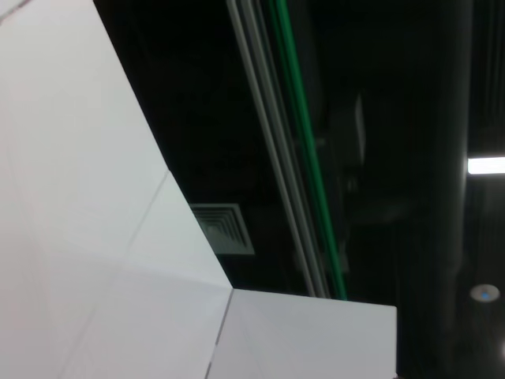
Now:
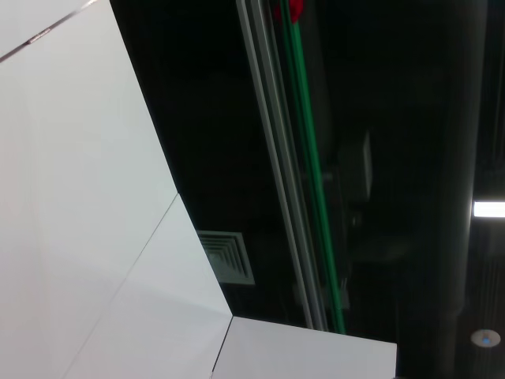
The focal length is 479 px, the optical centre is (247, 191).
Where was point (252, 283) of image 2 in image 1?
[252, 252]
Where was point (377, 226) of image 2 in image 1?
[373, 189]
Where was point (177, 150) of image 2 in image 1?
[168, 124]
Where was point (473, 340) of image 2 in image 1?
[471, 296]
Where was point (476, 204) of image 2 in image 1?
[470, 161]
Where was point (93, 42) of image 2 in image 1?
[68, 18]
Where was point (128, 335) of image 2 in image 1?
[127, 316]
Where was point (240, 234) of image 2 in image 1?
[236, 205]
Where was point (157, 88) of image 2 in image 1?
[142, 61]
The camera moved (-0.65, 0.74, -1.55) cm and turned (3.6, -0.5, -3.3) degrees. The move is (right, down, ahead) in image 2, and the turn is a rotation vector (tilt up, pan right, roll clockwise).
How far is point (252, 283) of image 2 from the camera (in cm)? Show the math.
Same point in image 1: (252, 252)
Lens distortion: small
Corrected for the turn = (252, 252) rotated by (-3.6, 0.5, 3.3) degrees = (252, 283)
Parallax in x = 252 - 252 = 0 px, too small to triangulate
Depth: about 354.0 cm
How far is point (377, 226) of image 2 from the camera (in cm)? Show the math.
Same point in image 1: (373, 189)
Lens distortion: small
Corrected for the turn = (373, 189) rotated by (-3.6, 0.5, 3.3) degrees = (377, 227)
Parallax in y = 227 - 226 = 1 px, too small to triangulate
Depth: about 305.1 cm
